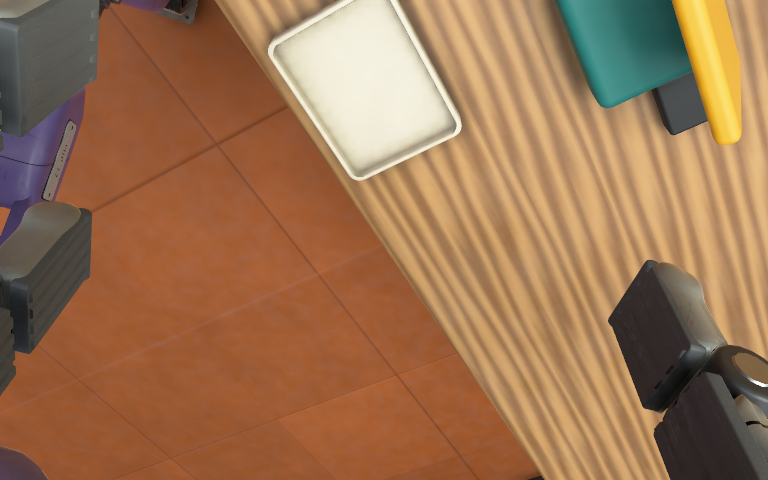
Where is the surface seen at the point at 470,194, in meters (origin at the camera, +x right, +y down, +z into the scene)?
(0.074, -0.039, 0.560)

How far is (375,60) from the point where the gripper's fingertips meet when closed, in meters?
0.36

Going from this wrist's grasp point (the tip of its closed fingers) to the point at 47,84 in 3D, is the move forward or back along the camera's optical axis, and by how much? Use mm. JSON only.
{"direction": "back", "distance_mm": 40}

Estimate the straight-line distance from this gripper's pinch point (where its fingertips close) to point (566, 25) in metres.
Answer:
0.35

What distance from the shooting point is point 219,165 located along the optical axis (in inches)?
56.37

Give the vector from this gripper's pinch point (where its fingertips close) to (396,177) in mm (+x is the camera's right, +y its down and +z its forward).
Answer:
(13, -48, 398)

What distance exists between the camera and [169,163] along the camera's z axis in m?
1.43

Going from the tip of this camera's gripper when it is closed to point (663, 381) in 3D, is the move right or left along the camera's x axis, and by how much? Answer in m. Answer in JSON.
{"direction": "right", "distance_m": 0.061}

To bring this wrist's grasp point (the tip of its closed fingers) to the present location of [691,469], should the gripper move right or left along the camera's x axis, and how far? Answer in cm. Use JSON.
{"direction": "right", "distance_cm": 5.9}

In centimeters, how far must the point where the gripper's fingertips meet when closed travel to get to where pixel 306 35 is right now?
36.1

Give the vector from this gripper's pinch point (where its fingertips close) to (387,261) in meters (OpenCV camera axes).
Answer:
(0.011, 0.056, 1.420)

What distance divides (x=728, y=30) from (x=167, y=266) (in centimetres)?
142.2

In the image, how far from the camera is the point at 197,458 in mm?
2040

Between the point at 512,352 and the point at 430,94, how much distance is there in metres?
0.29

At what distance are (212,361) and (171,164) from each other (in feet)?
2.00

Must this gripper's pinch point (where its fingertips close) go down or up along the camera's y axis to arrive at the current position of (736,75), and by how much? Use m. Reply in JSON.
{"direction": "up", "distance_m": 0.095}

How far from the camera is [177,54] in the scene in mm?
1289

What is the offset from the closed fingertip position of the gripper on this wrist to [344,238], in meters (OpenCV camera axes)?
(-0.090, 0.001, 1.383)

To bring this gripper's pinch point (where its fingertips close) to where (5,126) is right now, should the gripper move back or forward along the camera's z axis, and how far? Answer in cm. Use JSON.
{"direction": "back", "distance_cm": 4.3}

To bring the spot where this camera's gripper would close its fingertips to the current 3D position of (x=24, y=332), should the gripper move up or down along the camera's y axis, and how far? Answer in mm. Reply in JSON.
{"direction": "down", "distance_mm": 24}
